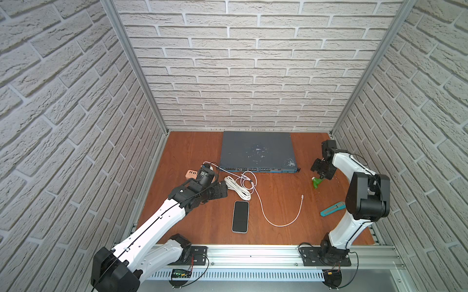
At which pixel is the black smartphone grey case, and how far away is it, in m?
(240, 223), 0.836 m
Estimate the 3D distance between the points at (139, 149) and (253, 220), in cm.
71.1
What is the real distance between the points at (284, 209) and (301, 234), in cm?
13.2
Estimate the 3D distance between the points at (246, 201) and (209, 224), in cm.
20.6
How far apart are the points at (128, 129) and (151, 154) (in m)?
0.269
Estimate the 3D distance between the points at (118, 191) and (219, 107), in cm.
69.6
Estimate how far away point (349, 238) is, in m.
0.595
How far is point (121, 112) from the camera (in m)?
0.810
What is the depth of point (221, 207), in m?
0.895
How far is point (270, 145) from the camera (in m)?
1.111
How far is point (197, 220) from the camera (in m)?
0.849
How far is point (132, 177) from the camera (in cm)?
89.9
